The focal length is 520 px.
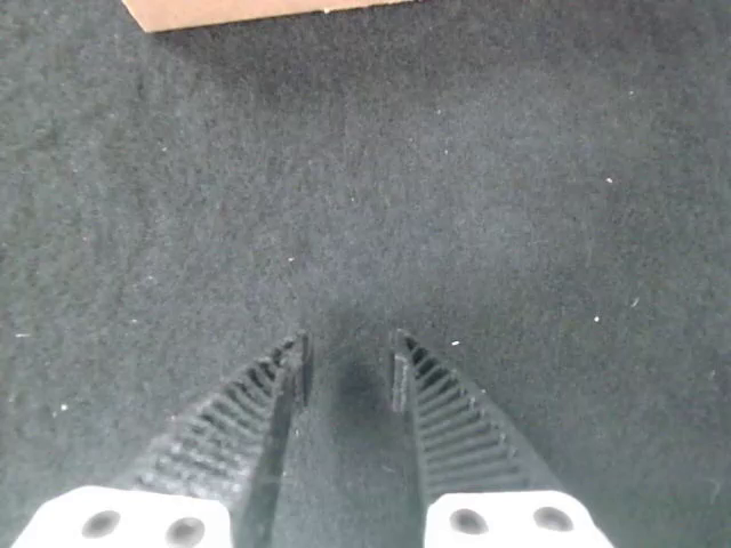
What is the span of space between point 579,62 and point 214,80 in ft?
0.343

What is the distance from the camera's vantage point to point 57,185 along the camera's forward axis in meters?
0.142

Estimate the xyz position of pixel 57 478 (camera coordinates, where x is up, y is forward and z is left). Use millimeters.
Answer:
(-55, 135, 78)

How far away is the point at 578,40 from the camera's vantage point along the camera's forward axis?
151mm

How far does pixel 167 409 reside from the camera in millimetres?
137

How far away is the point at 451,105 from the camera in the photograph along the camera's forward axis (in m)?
0.147

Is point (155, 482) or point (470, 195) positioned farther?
point (470, 195)

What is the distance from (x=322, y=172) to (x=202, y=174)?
33mm

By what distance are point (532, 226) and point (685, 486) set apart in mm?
79

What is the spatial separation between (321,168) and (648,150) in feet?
0.303

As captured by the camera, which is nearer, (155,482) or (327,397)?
(155,482)

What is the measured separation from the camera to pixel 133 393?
137mm

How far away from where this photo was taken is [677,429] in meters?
0.138

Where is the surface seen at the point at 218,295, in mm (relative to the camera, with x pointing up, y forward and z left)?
(-7, 140, 38)

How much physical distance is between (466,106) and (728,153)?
75 millimetres

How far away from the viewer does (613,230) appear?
0.144 m

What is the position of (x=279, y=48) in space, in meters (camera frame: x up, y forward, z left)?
(0.062, 0.148, 0.023)

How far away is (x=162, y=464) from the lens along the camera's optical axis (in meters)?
0.084

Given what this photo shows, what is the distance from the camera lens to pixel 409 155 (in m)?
0.145

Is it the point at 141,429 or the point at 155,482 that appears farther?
the point at 141,429
